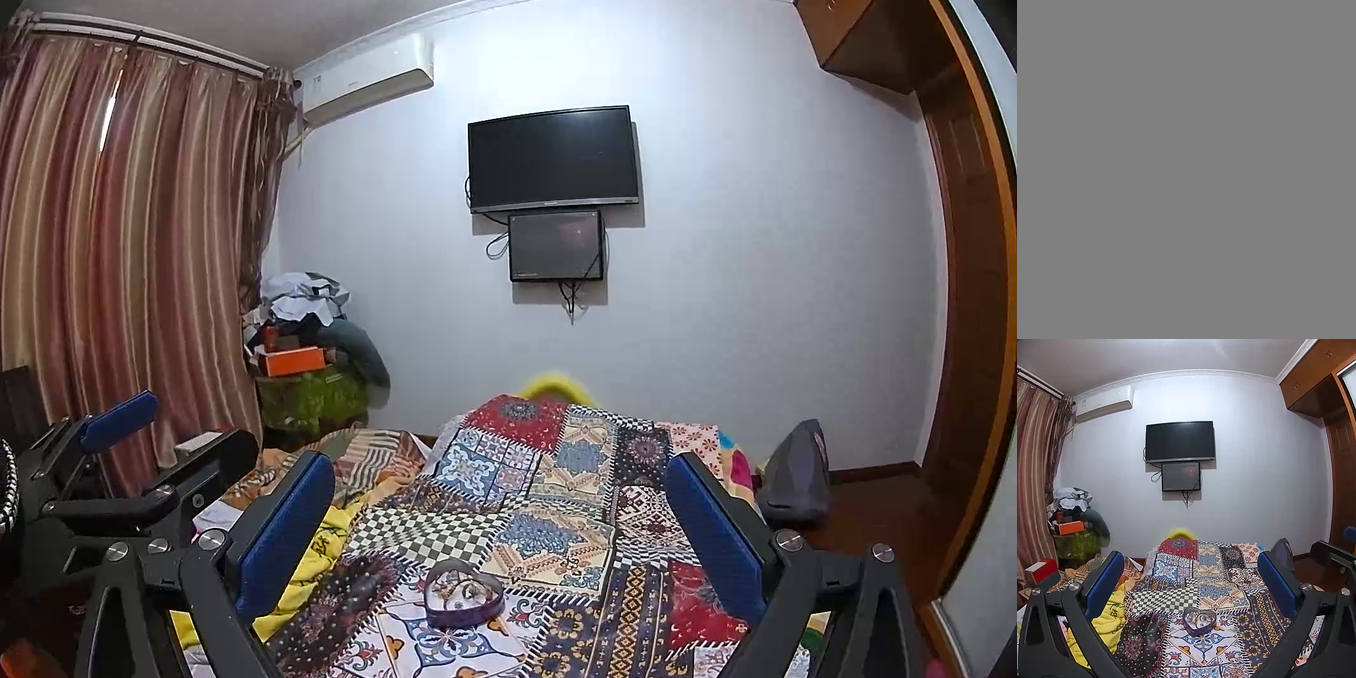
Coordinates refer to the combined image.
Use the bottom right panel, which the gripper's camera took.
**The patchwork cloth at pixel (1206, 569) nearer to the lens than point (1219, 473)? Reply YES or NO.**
YES.

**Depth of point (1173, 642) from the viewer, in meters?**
0.303

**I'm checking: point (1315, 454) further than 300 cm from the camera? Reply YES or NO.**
NO.

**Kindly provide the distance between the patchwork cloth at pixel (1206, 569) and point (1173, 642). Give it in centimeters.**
54.3

